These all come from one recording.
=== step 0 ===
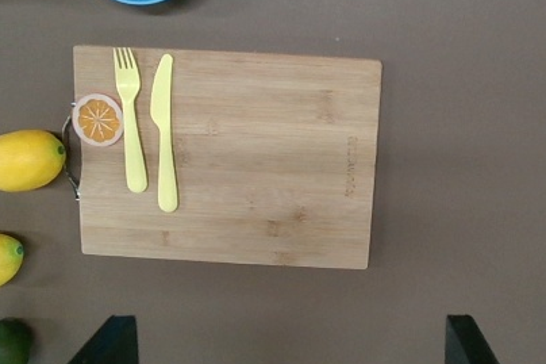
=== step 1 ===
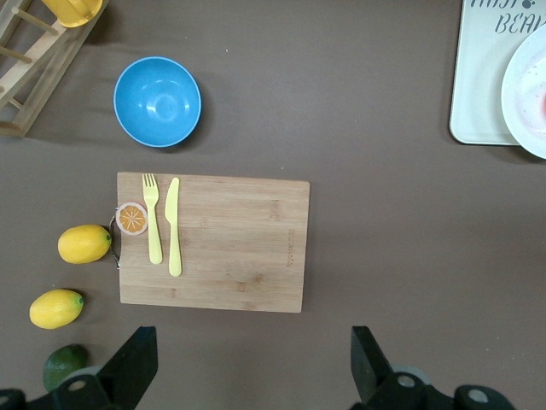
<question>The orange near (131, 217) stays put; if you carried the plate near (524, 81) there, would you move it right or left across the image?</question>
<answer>left</answer>
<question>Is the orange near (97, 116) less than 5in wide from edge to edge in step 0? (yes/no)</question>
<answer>yes</answer>
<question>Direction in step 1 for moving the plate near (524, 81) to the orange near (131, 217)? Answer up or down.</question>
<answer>down</answer>
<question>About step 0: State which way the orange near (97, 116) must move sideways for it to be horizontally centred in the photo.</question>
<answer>right</answer>
